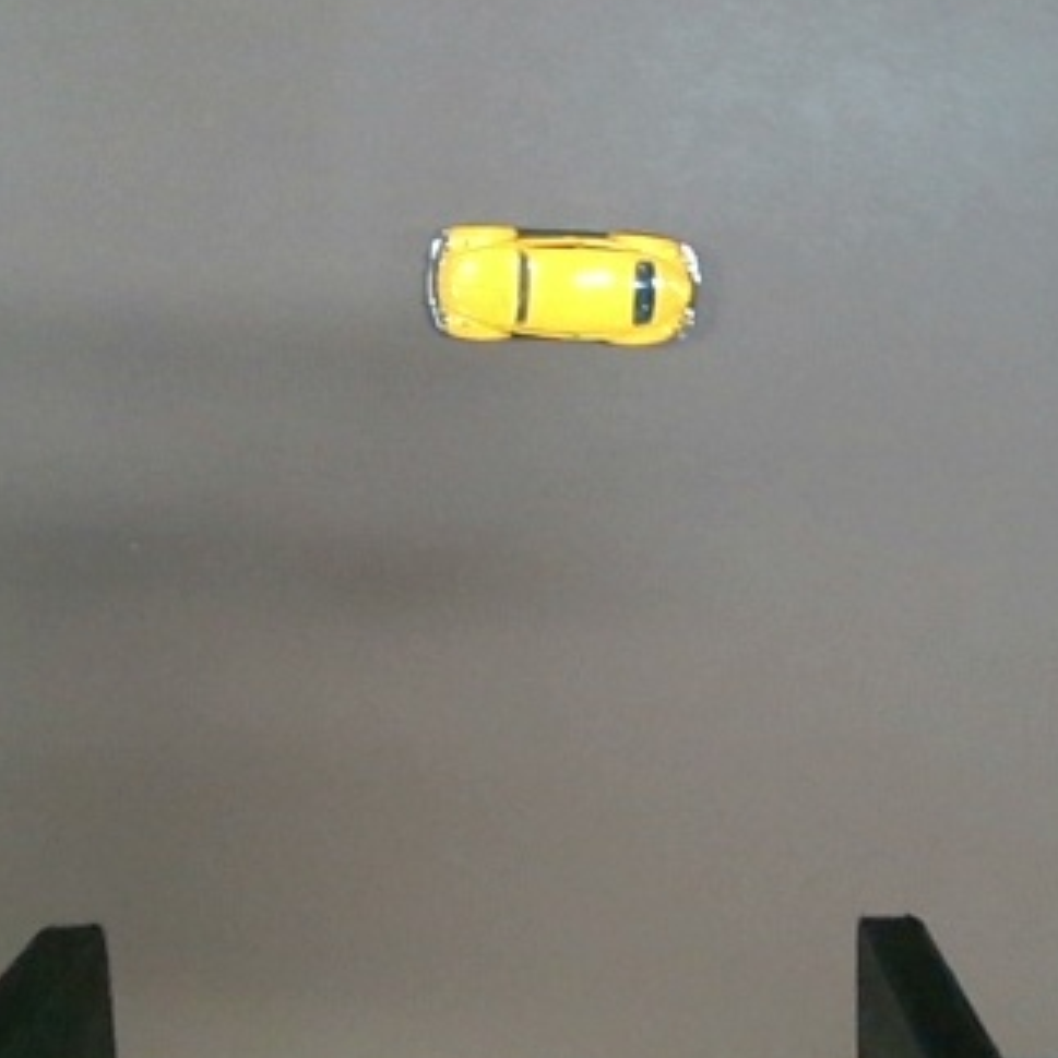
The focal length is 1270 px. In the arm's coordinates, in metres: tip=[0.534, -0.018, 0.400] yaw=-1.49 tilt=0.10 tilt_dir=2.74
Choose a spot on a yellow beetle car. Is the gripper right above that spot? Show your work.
Yellow beetle car: pixel (502, 283)
Going straight down, the gripper lands at: (580, 424)
Error right in the image ≈ -0.030 m
Error up in the image ≈ 0.064 m
Image right, in the arm's axes = (cos(yaw), sin(yaw)) = (cos(-1.49), sin(-1.49)) = (0.081, -0.997)
Image up, in the arm's axes = (-sin(yaw), cos(yaw)) = (0.997, 0.081)
Move = error right · image right + error up · image up = -0.030 · (0.081, -0.997) + 0.064 · (0.997, 0.081) = (0.061, 0.035) m
Target = tip + move = (0.534, -0.018) + (0.061, 0.035) = (0.595, 0.017) m
Distance to move = √(0.061² + 0.035²) = 0.070 m
Lined up (within 0.02 m)? 0.070 ≥ 0.02, so no
